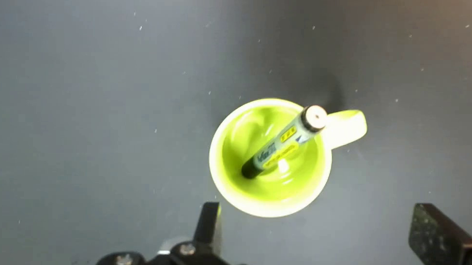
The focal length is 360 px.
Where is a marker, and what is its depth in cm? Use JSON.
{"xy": [306, 125], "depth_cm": 22.1}
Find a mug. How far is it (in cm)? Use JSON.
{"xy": [272, 195], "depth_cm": 28.5}
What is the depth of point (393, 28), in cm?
31.6
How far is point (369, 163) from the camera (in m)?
0.344
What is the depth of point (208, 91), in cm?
33.4
